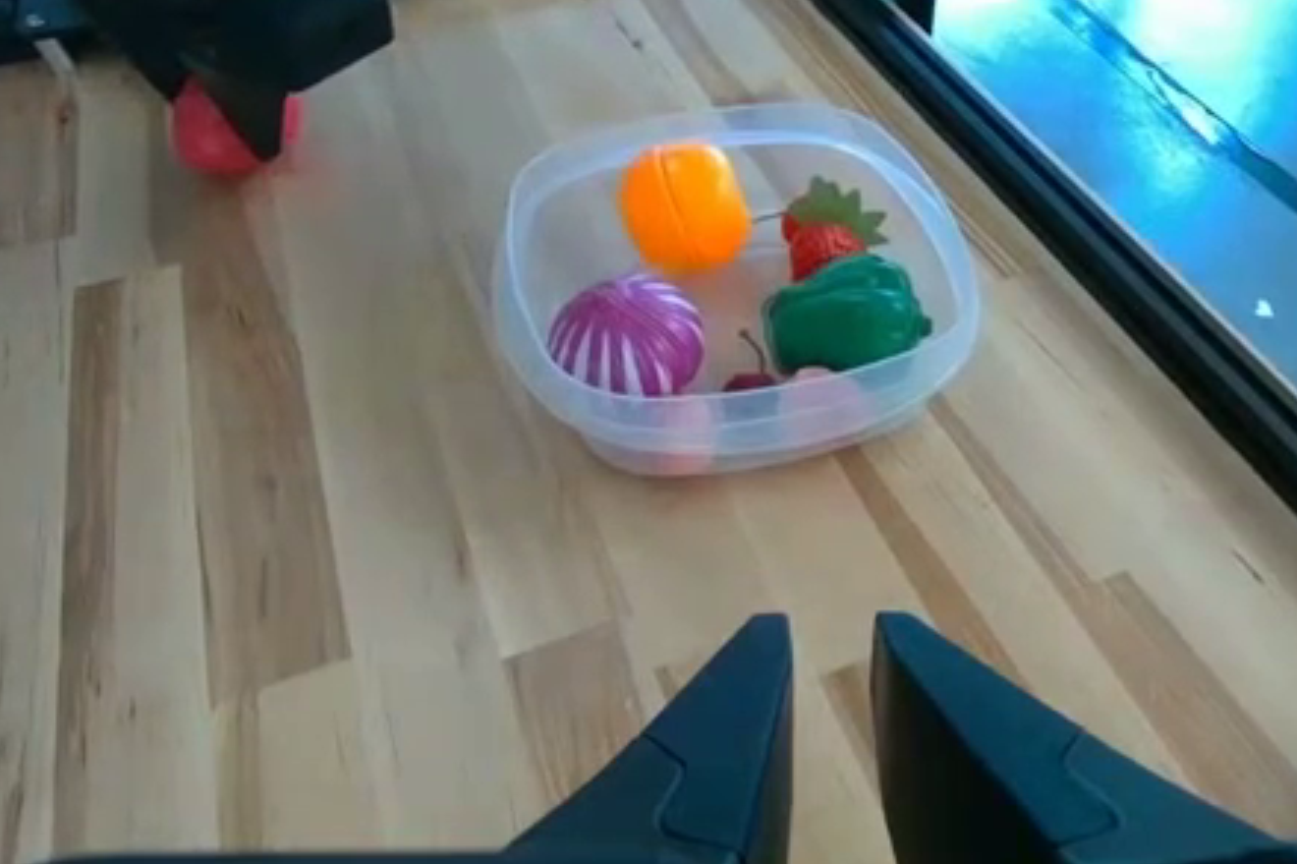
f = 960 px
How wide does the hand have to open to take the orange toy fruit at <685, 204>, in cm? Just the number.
4.7
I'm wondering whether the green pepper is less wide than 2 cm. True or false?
false
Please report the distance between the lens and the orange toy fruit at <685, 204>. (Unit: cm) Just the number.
37.5
